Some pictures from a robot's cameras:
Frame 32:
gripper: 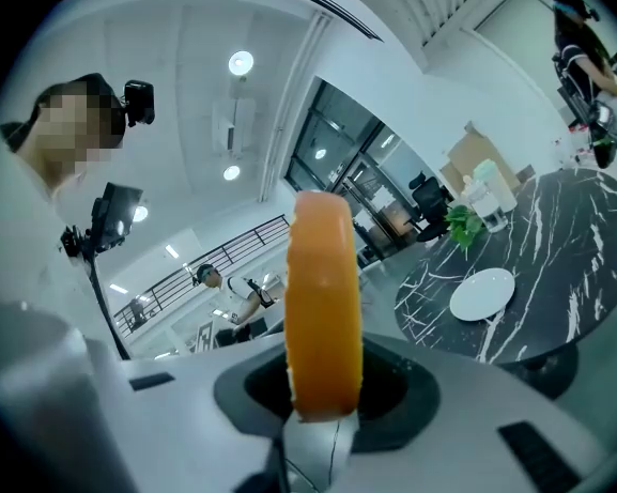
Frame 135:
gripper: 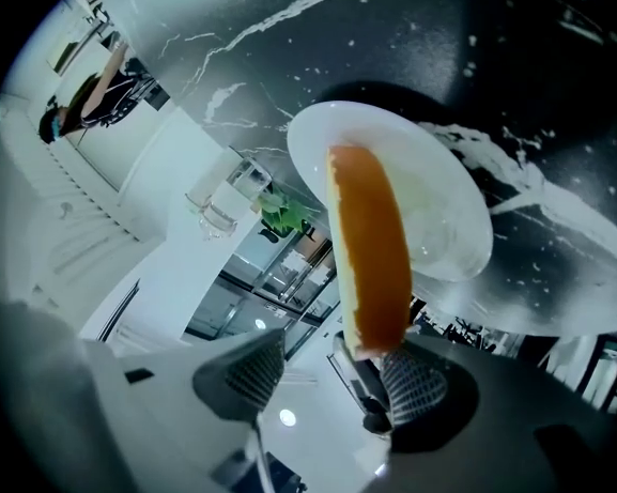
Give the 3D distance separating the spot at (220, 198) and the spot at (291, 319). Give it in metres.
4.66m.
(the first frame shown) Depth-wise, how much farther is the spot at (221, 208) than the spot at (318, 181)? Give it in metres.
0.79m.
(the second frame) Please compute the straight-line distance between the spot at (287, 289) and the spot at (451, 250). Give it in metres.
4.15m.
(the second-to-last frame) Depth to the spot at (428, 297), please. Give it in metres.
0.40m.
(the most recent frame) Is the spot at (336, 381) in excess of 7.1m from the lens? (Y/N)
N.
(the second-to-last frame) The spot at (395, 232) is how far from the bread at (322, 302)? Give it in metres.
4.19m.
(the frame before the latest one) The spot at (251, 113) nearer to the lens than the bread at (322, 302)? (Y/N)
N.
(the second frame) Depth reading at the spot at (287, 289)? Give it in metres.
4.03m.
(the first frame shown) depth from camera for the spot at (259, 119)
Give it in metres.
3.73m.
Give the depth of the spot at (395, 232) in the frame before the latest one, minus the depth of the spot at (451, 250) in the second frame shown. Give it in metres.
3.58m.
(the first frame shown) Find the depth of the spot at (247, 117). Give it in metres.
3.45m.
